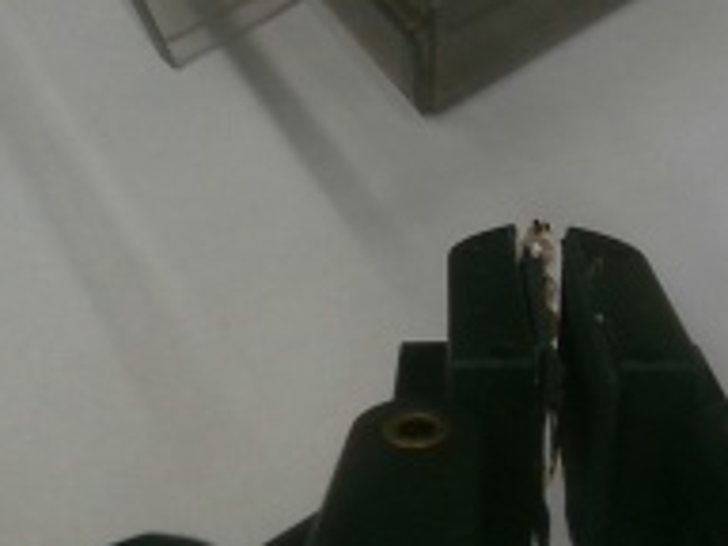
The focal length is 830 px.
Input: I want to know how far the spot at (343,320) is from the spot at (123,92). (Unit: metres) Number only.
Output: 0.103
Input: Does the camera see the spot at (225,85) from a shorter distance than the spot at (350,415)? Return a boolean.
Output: False
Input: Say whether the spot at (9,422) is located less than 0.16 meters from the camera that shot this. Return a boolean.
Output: False
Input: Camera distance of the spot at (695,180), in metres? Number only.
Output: 0.234
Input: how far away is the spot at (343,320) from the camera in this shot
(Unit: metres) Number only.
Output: 0.224
